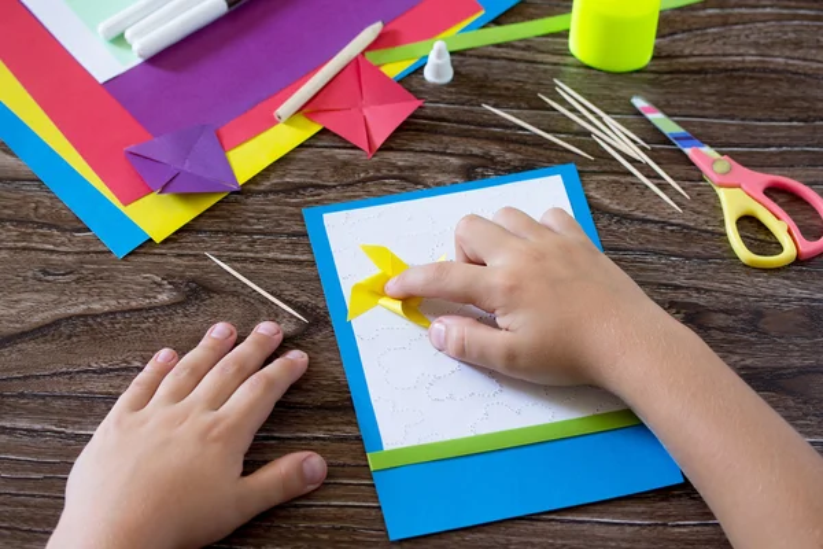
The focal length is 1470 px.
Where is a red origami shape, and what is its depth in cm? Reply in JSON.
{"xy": [362, 104], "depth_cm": 87.2}
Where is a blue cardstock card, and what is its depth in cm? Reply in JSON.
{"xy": [490, 470], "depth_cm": 73.7}
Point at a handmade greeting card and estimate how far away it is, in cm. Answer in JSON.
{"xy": [458, 404], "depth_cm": 75.8}
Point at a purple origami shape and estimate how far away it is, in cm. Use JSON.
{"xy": [184, 162], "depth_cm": 83.8}
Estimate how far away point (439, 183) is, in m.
0.844
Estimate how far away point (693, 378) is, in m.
0.738
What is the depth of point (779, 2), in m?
0.944
